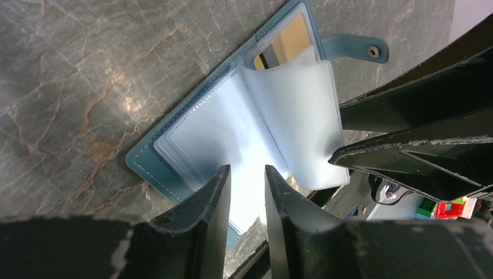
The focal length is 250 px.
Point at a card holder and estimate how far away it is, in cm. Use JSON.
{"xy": [168, 160], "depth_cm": 12.7}
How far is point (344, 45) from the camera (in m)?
0.199
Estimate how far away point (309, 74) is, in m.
0.122
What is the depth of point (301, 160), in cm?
15.7
